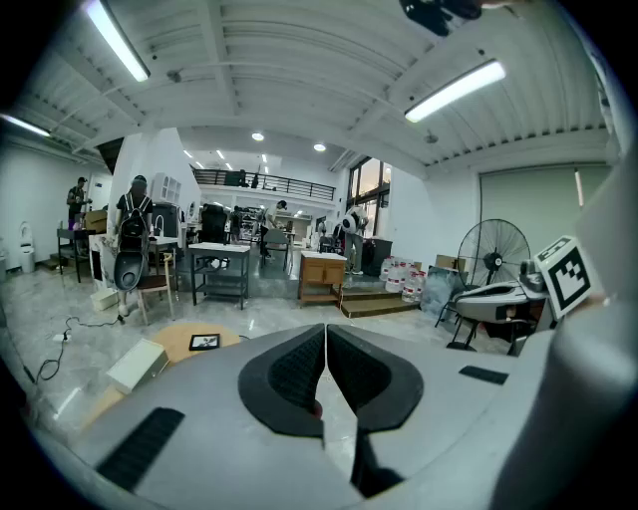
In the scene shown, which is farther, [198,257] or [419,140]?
[198,257]

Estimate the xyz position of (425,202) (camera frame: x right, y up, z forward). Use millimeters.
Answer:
(2269, 1133, 2897)

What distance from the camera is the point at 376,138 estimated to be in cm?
219.3

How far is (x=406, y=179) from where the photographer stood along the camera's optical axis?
11.215 feet

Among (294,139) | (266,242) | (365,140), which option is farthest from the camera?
(294,139)

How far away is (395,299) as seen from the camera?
246.2cm

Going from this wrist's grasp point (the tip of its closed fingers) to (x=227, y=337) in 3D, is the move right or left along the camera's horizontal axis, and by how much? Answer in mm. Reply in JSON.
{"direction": "left", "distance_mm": 517}

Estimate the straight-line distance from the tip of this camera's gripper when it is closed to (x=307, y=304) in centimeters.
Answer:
221.4

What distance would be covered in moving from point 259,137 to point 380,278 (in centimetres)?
721.5

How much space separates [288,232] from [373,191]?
3.654 meters

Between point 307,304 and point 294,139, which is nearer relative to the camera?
point 307,304

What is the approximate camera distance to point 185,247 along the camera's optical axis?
11.614 ft

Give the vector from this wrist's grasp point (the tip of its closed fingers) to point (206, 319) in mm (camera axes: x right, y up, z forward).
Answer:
(-1324, -694, 1246)

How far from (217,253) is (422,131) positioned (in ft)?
10.987

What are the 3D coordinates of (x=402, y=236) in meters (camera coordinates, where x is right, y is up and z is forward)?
(2.029, 0.429, 3.614)

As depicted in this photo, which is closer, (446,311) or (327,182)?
(446,311)

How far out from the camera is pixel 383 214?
4.726 m

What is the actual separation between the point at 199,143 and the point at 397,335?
31.074 ft

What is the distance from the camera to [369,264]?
3.258 meters

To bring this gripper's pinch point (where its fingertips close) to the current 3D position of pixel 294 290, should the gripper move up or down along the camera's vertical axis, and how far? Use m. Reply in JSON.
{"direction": "down", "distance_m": 0.542}

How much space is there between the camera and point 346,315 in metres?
1.958

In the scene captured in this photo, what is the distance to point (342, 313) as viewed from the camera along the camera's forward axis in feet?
6.640

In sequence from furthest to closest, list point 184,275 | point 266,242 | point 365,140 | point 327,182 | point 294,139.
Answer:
1. point 327,182
2. point 294,139
3. point 266,242
4. point 365,140
5. point 184,275

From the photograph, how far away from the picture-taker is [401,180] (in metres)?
3.602

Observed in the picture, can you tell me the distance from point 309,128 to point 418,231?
3.028m

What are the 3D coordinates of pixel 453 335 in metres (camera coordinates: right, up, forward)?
(1.764, -1.125, 1.513)

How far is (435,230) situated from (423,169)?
4.446 feet
